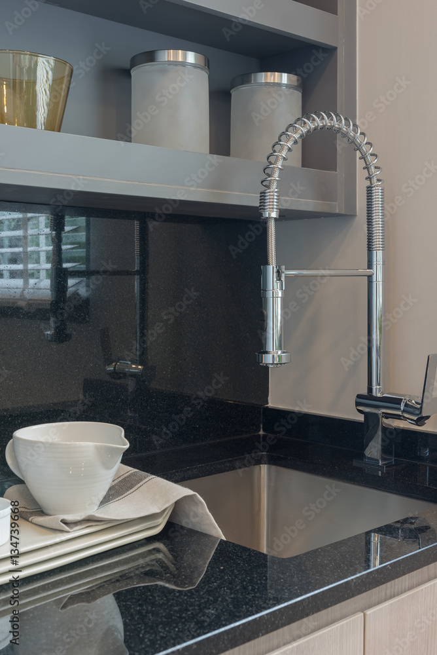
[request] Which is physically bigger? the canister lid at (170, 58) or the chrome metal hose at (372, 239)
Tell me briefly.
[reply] The chrome metal hose, I'd say.
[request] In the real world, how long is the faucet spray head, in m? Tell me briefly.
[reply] 0.15 meters or so.
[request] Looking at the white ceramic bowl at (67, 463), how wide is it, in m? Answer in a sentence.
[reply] I'd say 0.13 meters.
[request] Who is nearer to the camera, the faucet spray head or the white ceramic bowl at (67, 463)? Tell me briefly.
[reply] the white ceramic bowl
